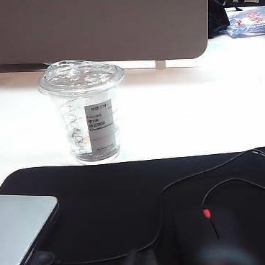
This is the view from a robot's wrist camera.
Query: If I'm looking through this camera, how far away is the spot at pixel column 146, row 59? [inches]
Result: 27.2
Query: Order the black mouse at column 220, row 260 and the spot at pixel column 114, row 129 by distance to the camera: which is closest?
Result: black mouse at column 220, row 260
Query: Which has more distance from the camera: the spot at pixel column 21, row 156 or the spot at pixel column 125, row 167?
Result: spot at pixel column 21, row 156
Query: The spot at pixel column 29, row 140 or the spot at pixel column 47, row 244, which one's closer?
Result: spot at pixel column 47, row 244
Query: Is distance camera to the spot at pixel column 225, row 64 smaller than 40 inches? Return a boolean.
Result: true
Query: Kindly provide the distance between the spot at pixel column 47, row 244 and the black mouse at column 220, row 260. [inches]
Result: 5.8
